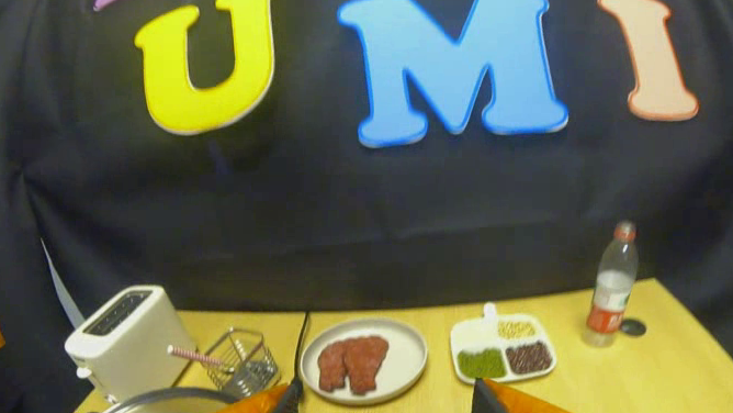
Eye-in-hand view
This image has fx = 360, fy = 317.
Prompt: Can you tell how far the spot at x=364, y=129 is from the camera? Round it.
Response: about 21 in

Prompt: Can you tell how far the spot at x=348, y=17 is from the camera? Round it.
Response: about 19 in

Prompt: Can you tell how far the spot at x=646, y=291 is from the camera? Round it.
Response: about 20 in

Prompt: Can you tell how far the spot at x=215, y=168 is from the camera? Round it.
Response: about 23 in

Prompt: Can you tell how far the spot at x=482, y=101 is from the camera? Round it.
Response: about 20 in

Prompt: Can you tell how far the spot at x=157, y=25 is from the camera? Round it.
Response: about 20 in

Prompt: The spot at x=511, y=338 — depth? Round it.
Response: about 18 in

